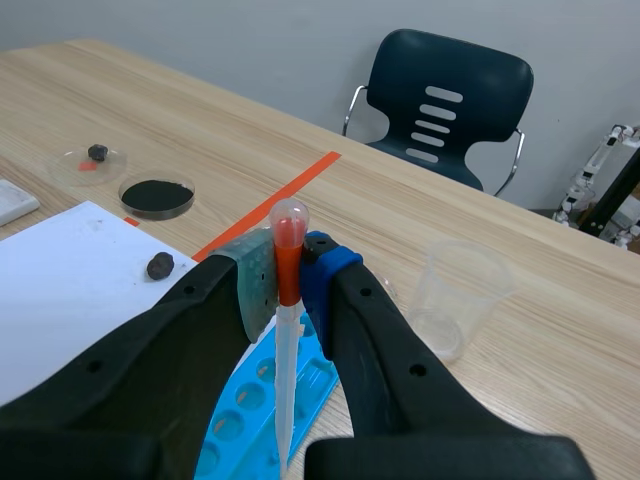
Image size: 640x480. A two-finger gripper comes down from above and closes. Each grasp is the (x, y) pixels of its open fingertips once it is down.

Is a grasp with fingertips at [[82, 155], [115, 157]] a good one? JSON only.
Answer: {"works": true}

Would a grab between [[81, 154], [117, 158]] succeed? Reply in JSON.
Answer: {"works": true}

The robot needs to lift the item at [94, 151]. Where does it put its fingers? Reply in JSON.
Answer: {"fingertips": [[80, 158], [116, 154]]}

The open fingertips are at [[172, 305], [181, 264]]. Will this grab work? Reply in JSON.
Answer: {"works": false, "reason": "slips"}

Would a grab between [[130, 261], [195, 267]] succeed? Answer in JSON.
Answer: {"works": true}

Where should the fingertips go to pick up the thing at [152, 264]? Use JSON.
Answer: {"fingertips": [[136, 274], [185, 265]]}

